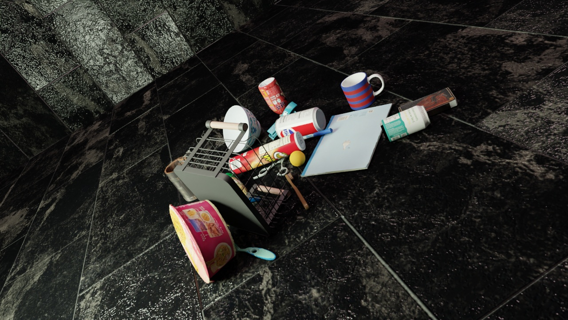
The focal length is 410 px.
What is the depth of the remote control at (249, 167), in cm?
117.2
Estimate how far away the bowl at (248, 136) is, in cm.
127.6
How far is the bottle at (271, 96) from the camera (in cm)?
127.8
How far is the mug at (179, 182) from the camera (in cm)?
119.8
